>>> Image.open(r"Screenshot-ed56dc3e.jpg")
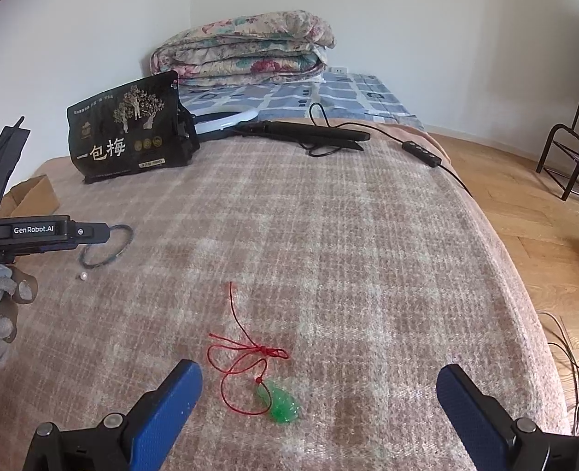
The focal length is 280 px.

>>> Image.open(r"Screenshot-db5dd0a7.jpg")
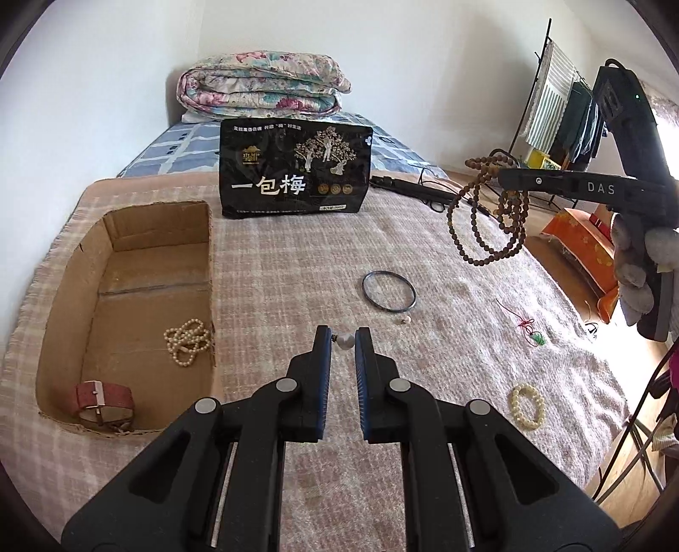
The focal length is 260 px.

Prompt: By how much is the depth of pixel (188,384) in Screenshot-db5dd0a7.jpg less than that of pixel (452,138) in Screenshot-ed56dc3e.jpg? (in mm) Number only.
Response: 1277

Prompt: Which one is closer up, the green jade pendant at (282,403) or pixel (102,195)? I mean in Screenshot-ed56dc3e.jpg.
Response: green jade pendant at (282,403)

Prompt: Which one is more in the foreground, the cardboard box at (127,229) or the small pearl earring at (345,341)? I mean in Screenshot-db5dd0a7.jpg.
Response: small pearl earring

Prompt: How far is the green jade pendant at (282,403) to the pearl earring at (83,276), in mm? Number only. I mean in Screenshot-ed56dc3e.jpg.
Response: 235

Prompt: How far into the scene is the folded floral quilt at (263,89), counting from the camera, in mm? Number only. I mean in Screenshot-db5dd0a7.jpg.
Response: 863

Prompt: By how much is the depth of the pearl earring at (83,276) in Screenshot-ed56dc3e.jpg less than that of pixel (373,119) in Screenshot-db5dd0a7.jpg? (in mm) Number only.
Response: 1299

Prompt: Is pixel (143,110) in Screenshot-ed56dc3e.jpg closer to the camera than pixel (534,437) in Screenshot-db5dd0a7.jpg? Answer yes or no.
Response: no

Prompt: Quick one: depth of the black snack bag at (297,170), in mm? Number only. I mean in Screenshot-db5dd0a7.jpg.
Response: 370

